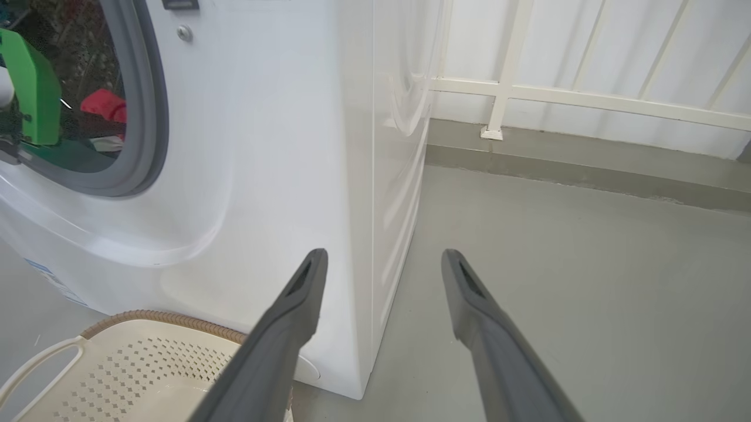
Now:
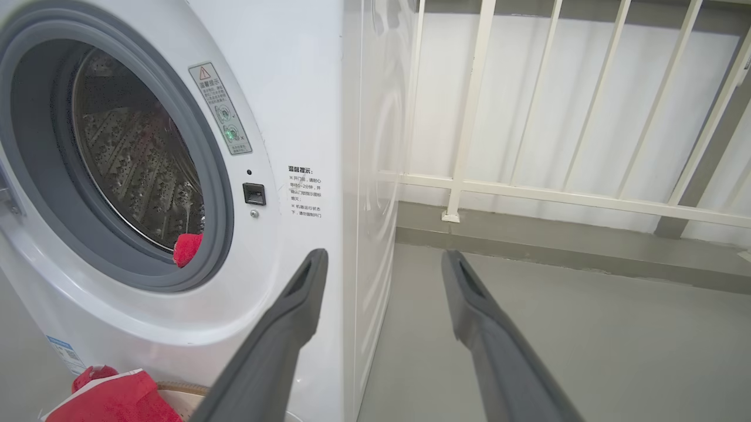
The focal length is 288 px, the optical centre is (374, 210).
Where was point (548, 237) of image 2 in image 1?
[610, 158]
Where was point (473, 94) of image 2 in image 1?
out of view
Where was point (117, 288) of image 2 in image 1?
[65, 196]
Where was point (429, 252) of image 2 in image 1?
[465, 175]
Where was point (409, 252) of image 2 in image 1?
[441, 175]
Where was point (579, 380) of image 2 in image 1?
[646, 322]
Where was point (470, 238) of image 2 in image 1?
[516, 157]
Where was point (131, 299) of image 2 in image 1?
[83, 210]
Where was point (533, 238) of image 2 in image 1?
[592, 159]
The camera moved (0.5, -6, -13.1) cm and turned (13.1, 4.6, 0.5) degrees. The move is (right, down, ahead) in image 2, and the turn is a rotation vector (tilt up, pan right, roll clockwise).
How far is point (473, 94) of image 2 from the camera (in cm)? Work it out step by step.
In image 1: out of view, so can't triangulate
Depth by eye: about 92.5 cm
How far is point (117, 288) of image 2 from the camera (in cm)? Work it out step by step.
In image 1: (65, 196)
Lens distortion: too large to triangulate
Depth by eye: about 39.8 cm
